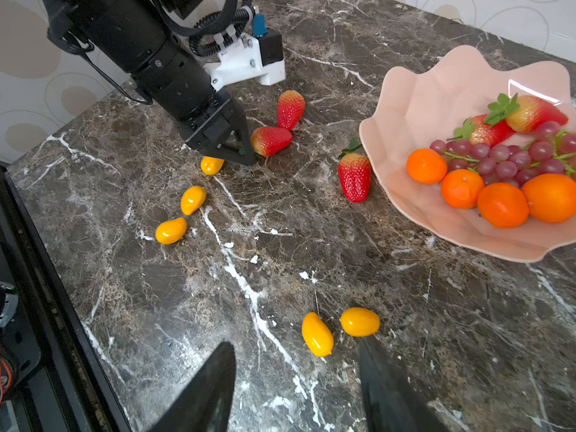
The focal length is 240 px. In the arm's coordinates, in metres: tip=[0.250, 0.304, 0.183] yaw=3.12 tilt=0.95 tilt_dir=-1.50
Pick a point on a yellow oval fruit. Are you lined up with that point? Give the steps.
Yellow oval fruit: pixel (318, 336)
Going straight down, the gripper lands at: (316, 349)
Error right in the picture ≈ 0.003 m
Error up in the picture ≈ 0.009 m
Picture right, in the arm's axes = (cos(yaw), sin(yaw)) = (cos(3.12), sin(3.12)) = (-1.000, 0.022)
Picture up, in the arm's axes = (-sin(yaw), cos(yaw)) = (-0.022, -1.000)
Move = error right * picture right + error up * picture up = 0.003 * (-1.000, 0.022) + 0.009 * (-0.022, -1.000) = (-0.003, -0.009) m
New position = tip + move = (0.250, 0.304) + (-0.003, -0.009) = (0.247, 0.295) m
Distance to move = sqrt((-0.003)^2 + (-0.009)^2) = 0.009 m
Lined up (within 0.02 m)? 0.009 < 0.02, so yes
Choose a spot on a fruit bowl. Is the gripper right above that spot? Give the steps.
Fruit bowl: pixel (426, 102)
Going straight down, the gripper lands at: (316, 349)
Error right in the picture ≈ 0.157 m
Error up in the picture ≈ 0.265 m
Picture right, in the arm's axes = (cos(yaw), sin(yaw)) = (cos(3.12), sin(3.12)) = (-1.000, 0.022)
Picture up, in the arm's axes = (-sin(yaw), cos(yaw)) = (-0.022, -1.000)
Move = error right * picture right + error up * picture up = 0.157 * (-1.000, 0.022) + 0.265 * (-0.022, -1.000) = (-0.163, -0.262) m
New position = tip + move = (0.250, 0.304) + (-0.163, -0.262) = (0.087, 0.042) m
Distance to move = sqrt((-0.163)^2 + (-0.262)^2) = 0.309 m
Lined up (within 0.02 m)? 0.309 >= 0.02, so no
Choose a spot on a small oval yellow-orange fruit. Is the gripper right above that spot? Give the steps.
Small oval yellow-orange fruit: pixel (172, 228)
Going straight down, the gripper lands at: (316, 349)
Error right in the picture ≈ -0.174 m
Error up in the picture ≈ 0.125 m
Picture right, in the arm's axes = (cos(yaw), sin(yaw)) = (cos(3.12), sin(3.12)) = (-1.000, 0.022)
Picture up, in the arm's axes = (-sin(yaw), cos(yaw)) = (-0.022, -1.000)
Move = error right * picture right + error up * picture up = -0.174 * (-1.000, 0.022) + 0.125 * (-0.022, -1.000) = (0.171, -0.129) m
New position = tip + move = (0.250, 0.304) + (0.171, -0.129) = (0.421, 0.175) m
Distance to move = sqrt(0.171^2 + (-0.129)^2) = 0.214 m
Lined up (within 0.02 m)? 0.214 >= 0.02, so no
